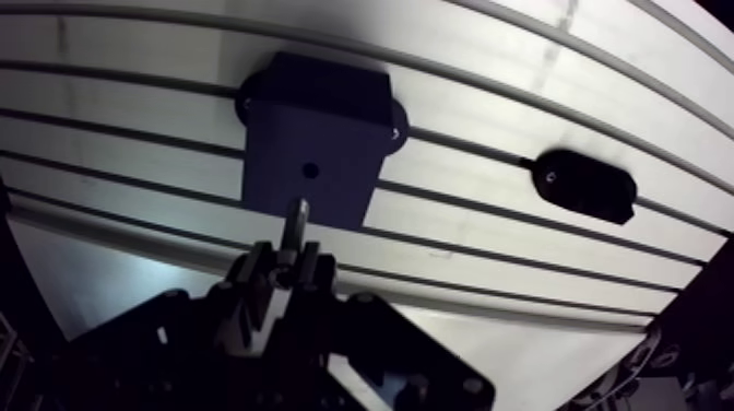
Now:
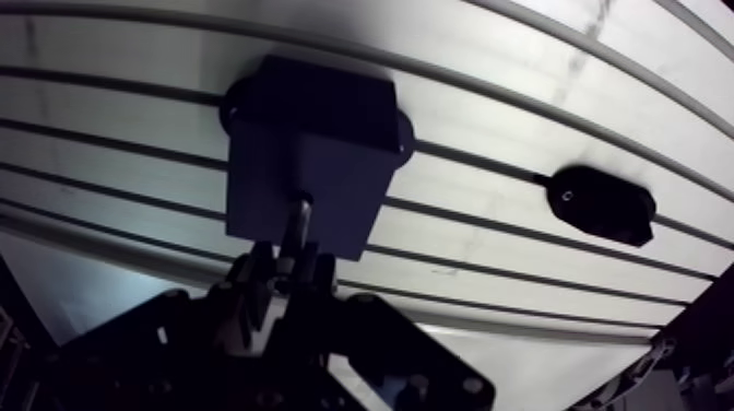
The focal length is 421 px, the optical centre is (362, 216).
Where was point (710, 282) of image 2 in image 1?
[699, 267]
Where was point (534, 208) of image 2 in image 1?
[521, 190]
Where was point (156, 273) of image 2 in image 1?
[170, 260]
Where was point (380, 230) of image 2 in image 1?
[375, 213]
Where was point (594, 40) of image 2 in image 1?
[566, 33]
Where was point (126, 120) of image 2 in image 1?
[148, 112]
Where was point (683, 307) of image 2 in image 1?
[674, 294]
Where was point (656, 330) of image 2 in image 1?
[651, 318]
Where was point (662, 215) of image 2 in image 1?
[644, 198]
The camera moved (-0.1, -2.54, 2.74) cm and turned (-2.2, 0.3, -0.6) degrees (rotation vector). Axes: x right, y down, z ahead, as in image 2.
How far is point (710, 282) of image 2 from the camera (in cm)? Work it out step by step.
Match in image 1: (699, 267)
Lens distortion: too large to triangulate
Estimated depth ~ 35.5 cm
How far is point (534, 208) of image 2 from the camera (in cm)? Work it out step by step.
Match in image 1: (521, 190)
Lens distortion: too large to triangulate
Estimated depth ~ 28.9 cm
